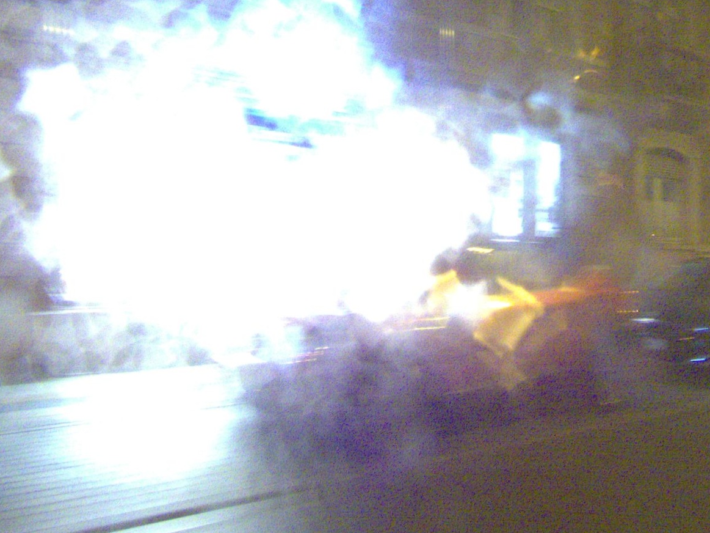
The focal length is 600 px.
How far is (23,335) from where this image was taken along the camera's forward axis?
637cm

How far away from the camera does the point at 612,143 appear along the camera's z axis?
12310 millimetres

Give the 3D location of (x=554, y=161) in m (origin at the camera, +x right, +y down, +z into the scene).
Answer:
(3.81, -1.94, 11.63)

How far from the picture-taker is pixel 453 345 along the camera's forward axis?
480cm

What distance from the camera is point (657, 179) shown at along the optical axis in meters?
13.6

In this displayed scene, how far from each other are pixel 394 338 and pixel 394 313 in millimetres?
189

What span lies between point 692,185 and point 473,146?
677 centimetres

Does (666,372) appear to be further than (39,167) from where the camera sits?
Yes

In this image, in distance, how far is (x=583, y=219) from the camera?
11643 millimetres

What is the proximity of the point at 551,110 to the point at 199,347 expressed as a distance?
761cm

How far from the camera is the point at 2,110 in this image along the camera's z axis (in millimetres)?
6318

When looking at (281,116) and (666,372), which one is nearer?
(666,372)

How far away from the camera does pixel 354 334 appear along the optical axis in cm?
429

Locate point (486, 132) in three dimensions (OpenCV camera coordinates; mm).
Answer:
(2220, -2175, 10246)

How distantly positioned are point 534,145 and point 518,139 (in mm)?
307

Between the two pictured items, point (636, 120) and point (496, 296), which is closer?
point (496, 296)

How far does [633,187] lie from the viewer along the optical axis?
41.8 ft

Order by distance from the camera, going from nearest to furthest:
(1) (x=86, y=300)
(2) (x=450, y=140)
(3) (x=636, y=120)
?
(1) (x=86, y=300) < (2) (x=450, y=140) < (3) (x=636, y=120)

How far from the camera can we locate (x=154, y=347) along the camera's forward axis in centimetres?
734

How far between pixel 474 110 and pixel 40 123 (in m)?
6.64

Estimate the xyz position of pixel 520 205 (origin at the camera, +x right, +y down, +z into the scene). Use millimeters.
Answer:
(2993, -1077, 11035)

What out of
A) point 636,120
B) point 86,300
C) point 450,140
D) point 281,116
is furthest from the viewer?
point 636,120

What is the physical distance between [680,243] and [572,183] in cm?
391
